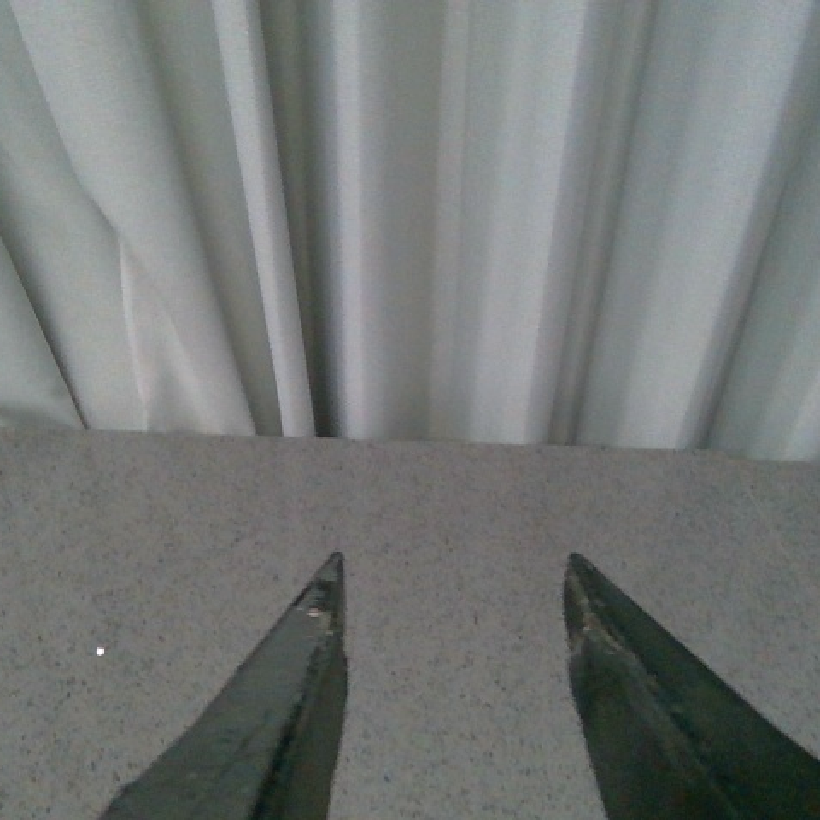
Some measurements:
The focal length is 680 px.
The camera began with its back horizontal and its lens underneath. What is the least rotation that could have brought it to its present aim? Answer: about 58 deg
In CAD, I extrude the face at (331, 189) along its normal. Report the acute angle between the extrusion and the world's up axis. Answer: about 90 deg
